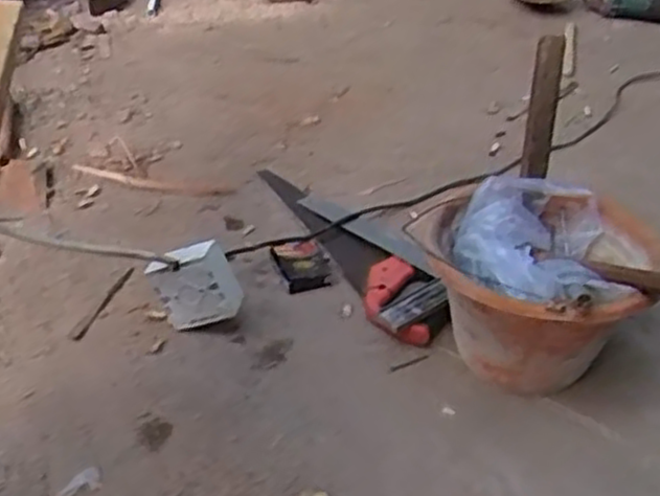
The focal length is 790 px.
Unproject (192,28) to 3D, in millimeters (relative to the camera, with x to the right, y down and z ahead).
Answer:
(-328, -522, 1885)

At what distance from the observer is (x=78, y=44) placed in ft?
5.731

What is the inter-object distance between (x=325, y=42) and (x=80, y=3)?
614 millimetres

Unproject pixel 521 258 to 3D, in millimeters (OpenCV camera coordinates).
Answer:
(210, 12, 876)

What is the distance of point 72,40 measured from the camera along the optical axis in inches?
69.21

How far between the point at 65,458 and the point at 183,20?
133.6cm

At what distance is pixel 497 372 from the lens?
2.991ft

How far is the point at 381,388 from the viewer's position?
92.0cm

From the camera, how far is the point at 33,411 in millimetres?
873

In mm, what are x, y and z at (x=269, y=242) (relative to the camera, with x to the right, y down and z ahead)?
(-88, -8, 1129)

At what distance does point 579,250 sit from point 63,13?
1.429m

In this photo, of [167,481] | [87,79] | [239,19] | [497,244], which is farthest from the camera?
[239,19]

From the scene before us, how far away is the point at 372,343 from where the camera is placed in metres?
0.973

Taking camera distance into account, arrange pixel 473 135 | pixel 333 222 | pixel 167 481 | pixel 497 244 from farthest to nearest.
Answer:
pixel 473 135 > pixel 333 222 > pixel 497 244 > pixel 167 481

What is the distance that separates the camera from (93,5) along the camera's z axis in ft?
6.271

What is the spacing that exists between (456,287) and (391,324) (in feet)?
0.471

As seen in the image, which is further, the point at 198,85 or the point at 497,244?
the point at 198,85

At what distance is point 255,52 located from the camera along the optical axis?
180.0cm

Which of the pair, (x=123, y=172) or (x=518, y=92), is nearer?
(x=123, y=172)

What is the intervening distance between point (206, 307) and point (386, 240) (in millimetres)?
274

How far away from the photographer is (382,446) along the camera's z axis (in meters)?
0.848

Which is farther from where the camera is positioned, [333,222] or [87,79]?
[87,79]

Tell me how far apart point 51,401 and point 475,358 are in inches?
19.34
